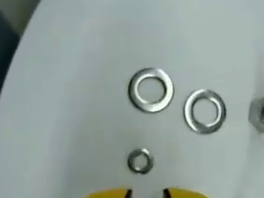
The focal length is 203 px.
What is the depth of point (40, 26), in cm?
17.4
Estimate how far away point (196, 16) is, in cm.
17.6
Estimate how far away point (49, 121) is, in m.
0.15
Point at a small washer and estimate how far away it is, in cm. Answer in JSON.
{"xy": [140, 161], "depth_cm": 14.6}
